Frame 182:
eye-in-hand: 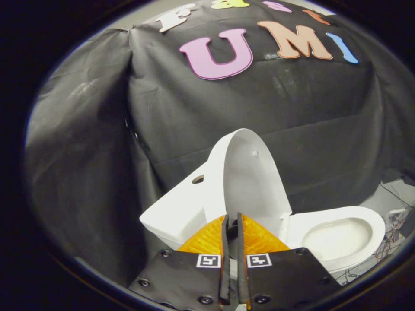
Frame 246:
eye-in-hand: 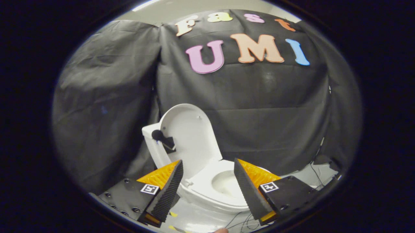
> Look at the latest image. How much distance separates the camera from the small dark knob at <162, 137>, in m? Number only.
0.351
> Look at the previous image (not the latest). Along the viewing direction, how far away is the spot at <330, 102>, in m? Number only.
0.417
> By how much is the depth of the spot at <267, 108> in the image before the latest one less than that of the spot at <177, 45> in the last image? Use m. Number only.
0.157
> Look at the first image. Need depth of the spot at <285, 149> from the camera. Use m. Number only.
0.540
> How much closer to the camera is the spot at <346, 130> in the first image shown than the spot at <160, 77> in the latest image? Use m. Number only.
0.336
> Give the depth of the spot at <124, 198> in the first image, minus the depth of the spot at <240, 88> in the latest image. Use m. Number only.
-0.244
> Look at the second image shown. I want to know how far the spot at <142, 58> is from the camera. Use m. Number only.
0.559
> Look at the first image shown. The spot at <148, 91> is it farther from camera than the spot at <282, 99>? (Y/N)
Y
